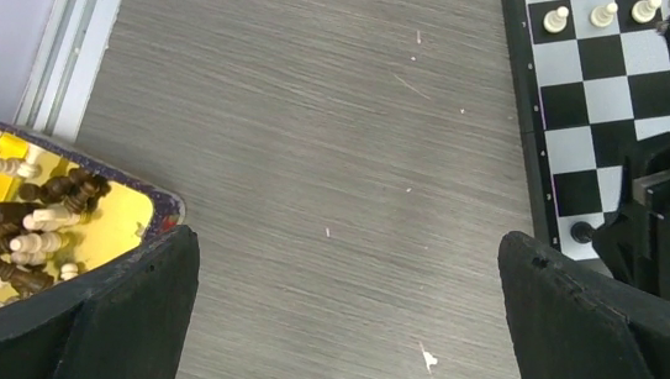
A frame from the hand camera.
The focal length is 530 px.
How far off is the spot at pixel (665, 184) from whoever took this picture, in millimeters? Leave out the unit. 195
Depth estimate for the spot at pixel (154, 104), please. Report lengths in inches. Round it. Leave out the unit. 17
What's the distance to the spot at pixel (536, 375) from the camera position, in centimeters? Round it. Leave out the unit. 12
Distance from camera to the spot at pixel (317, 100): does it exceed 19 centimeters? yes
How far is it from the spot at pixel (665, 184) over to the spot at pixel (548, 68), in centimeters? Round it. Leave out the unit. 21
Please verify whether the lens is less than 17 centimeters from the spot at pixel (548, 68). no
